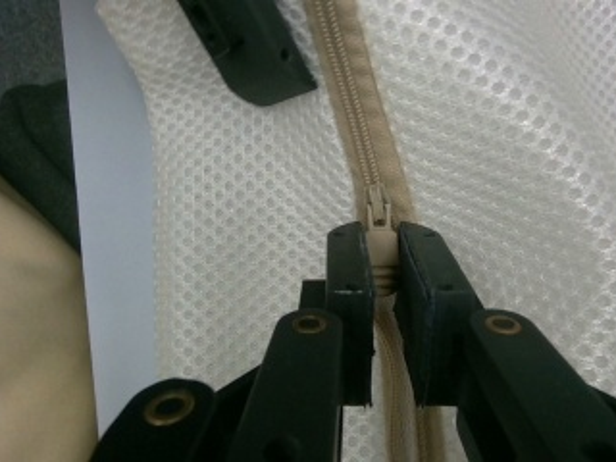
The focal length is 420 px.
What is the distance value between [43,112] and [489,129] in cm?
24.9

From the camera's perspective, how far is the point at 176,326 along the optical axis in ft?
0.382

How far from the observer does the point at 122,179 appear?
147mm

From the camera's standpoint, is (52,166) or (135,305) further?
(52,166)

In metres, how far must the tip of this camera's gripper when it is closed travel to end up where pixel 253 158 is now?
0.042

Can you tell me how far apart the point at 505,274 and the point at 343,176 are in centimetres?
4.7

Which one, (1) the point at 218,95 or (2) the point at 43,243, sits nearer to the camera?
(1) the point at 218,95

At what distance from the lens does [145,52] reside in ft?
0.421

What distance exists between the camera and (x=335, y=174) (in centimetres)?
10.1

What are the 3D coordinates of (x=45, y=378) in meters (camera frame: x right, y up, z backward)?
(-0.108, -0.061, -0.182)

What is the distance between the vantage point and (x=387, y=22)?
92mm

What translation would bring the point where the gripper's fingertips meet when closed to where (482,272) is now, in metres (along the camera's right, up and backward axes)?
(0.025, -0.004, 0.010)

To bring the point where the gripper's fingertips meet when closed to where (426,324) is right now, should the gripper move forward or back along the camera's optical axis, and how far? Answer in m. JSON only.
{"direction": "back", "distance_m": 0.041}

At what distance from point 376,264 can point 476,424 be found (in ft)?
0.126

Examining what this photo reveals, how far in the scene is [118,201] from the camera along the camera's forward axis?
0.146m

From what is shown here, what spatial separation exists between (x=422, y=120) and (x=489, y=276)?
0.042 metres

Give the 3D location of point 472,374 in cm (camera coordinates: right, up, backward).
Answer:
(2.7, -2.3, -6.5)

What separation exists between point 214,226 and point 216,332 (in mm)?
28

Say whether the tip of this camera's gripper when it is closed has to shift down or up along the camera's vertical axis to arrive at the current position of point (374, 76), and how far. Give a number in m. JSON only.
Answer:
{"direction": "up", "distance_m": 0.042}

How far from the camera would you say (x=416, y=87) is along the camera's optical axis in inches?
3.69

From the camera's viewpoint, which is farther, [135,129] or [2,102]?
[2,102]

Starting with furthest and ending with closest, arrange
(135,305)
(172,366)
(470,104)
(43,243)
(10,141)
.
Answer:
1. (10,141)
2. (43,243)
3. (135,305)
4. (172,366)
5. (470,104)

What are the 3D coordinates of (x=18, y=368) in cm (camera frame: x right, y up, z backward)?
(-11.6, -5.6, -17.9)

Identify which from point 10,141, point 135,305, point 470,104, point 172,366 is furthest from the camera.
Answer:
point 10,141

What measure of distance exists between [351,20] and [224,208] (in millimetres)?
57

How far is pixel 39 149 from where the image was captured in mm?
235

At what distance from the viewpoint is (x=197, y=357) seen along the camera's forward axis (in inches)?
4.34
